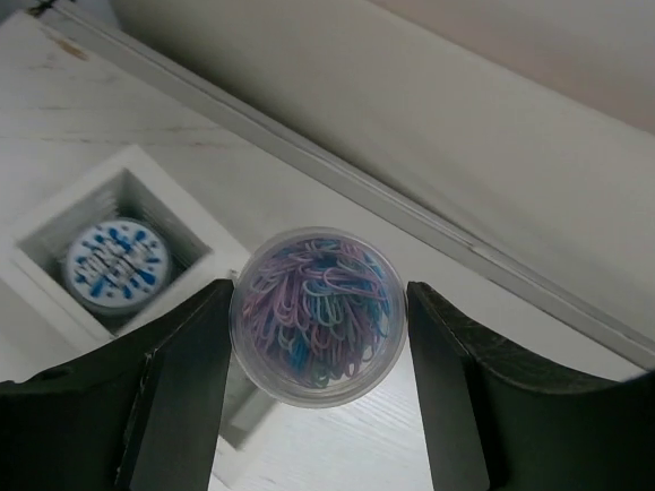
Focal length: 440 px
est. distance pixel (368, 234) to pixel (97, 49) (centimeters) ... 33
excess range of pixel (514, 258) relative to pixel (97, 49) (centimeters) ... 9
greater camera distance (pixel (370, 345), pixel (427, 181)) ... pixel (427, 181)
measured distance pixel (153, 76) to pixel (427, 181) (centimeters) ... 31
